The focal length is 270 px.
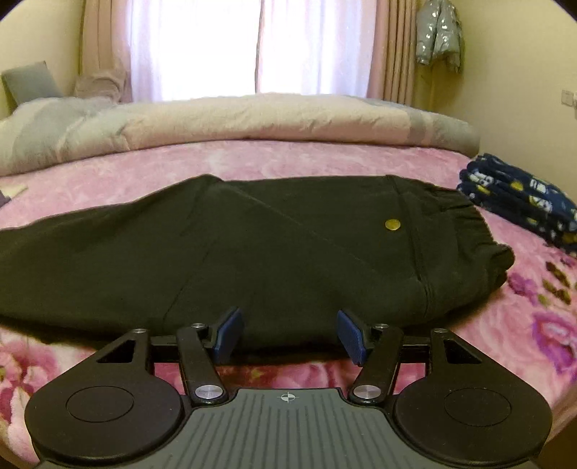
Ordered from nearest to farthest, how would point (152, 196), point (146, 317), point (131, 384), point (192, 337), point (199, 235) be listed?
point (131, 384) → point (192, 337) → point (146, 317) → point (199, 235) → point (152, 196)

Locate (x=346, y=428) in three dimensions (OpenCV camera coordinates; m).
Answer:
(0.012, 0.037, 0.046)

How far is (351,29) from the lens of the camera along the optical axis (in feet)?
4.655

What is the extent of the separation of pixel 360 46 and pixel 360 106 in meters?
1.315

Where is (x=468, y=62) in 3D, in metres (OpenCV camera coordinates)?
(1.374, -1.414, 1.314)

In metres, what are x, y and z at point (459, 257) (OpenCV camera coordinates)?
(0.148, 0.007, 0.198)

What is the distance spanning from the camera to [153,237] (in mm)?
248

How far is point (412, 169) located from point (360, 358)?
59.7 centimetres

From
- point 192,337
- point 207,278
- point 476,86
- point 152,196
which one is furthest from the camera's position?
point 476,86

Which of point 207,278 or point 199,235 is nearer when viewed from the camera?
point 207,278

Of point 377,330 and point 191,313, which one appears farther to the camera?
point 191,313

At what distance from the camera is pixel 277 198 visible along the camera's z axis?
0.952ft

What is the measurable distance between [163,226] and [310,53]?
188.1 centimetres

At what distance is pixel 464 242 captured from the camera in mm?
215

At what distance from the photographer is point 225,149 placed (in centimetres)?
62.3

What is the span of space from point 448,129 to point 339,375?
3.112 ft

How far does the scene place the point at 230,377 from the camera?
151 millimetres

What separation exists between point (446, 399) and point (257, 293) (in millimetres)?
145

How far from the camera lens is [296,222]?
0.249m

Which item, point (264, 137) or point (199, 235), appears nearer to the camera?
point (199, 235)

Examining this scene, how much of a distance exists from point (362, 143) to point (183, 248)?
0.706 metres

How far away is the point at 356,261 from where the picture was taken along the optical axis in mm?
204

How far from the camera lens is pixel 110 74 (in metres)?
1.324
